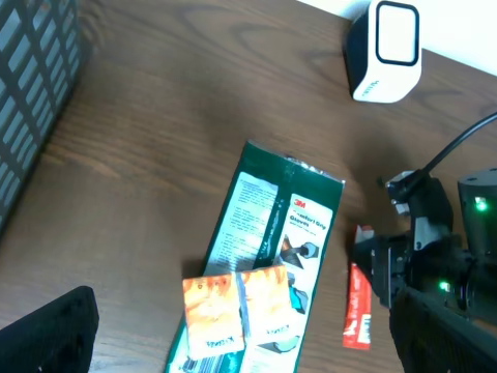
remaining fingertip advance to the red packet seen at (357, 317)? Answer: 8.8 inches forward.
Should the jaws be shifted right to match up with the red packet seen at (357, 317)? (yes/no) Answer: Yes
